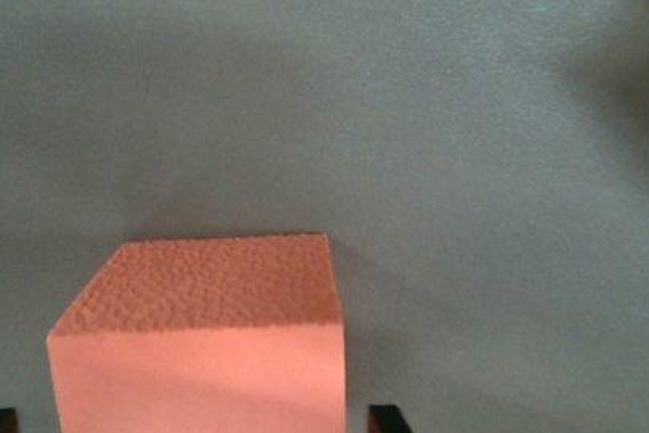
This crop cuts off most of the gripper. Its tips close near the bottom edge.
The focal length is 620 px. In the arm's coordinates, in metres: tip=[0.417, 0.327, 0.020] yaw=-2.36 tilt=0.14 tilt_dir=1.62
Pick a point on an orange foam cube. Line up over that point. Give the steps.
Orange foam cube: pixel (199, 417)
Where the gripper would land: (193, 420)
Offset right in the picture ≈ 0.008 m
Offset up in the picture ≈ 0.026 m
Picture right, in the arm's axes = (cos(yaw), sin(yaw)) = (cos(-2.36), sin(-2.36)) = (-0.710, -0.704)
Picture up, in the arm's axes = (-sin(yaw), cos(yaw)) = (0.704, -0.710)
Move = offset right × picture right + offset up × picture up = 0.008 × (-0.710, -0.704) + 0.026 × (0.704, -0.710) = (0.013, -0.024) m
Target = tip + move = (0.417, 0.327) + (0.013, -0.024) = (0.430, 0.303) m
Length of the move = √(0.013² + (-0.024)²) = 0.027 m
Lined up already (within 0.02 m)? 0.027 ≥ 0.02, so no
